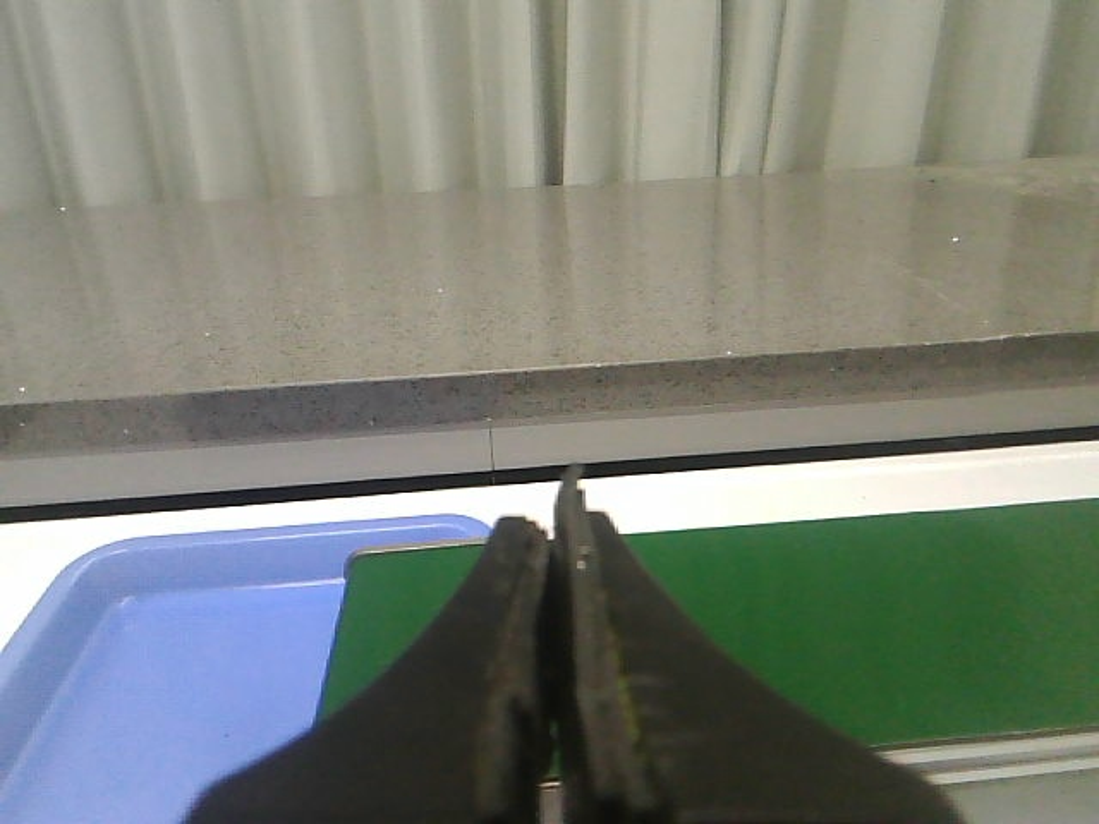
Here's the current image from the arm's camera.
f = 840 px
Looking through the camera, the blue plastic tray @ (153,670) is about 48 cm away.
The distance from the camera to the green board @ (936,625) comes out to 38 cm.
